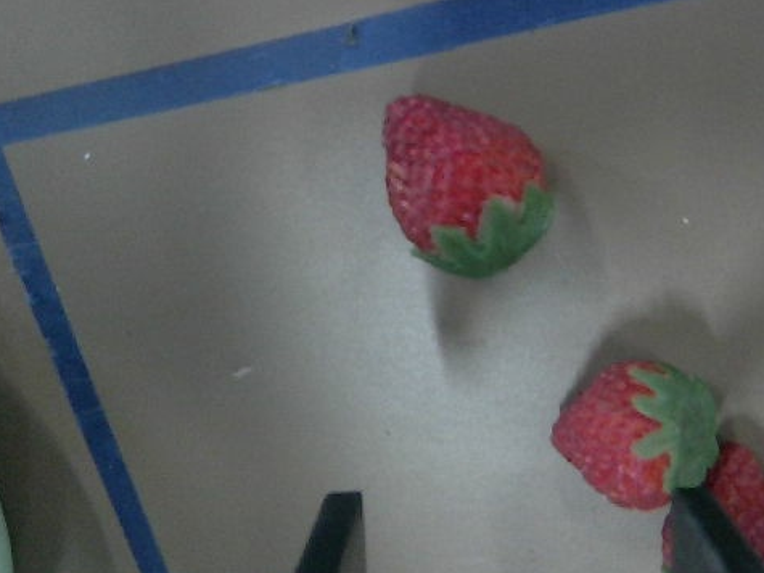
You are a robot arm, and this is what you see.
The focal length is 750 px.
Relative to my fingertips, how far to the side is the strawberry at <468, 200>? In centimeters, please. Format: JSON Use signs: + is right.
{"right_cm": -1.0}

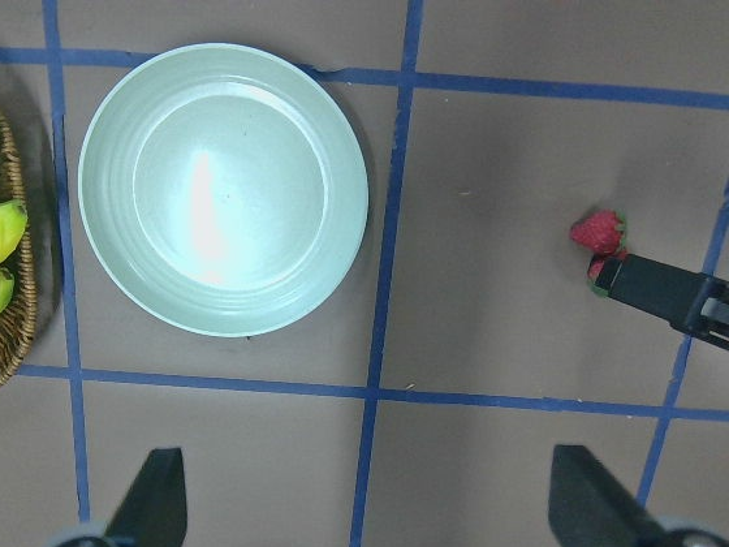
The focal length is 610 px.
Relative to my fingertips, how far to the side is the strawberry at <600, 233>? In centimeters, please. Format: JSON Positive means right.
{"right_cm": 17.2}

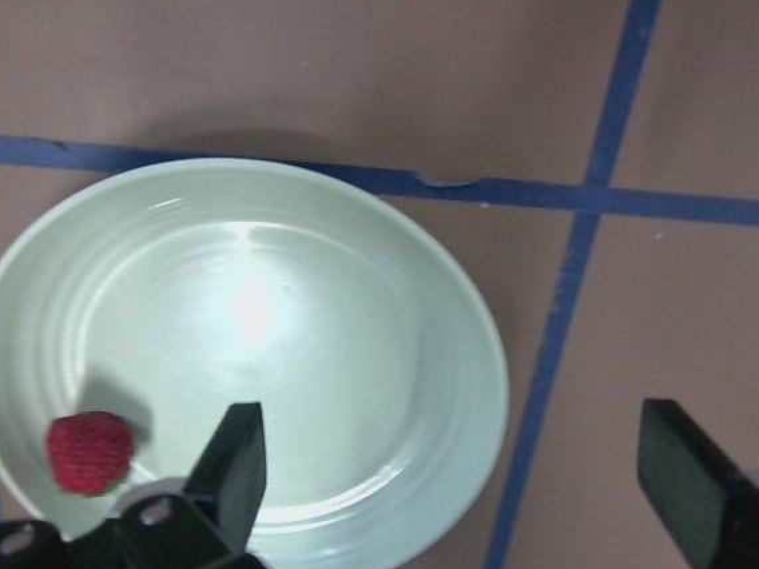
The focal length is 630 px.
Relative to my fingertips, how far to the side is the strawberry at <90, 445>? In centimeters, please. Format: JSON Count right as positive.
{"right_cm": -13.1}

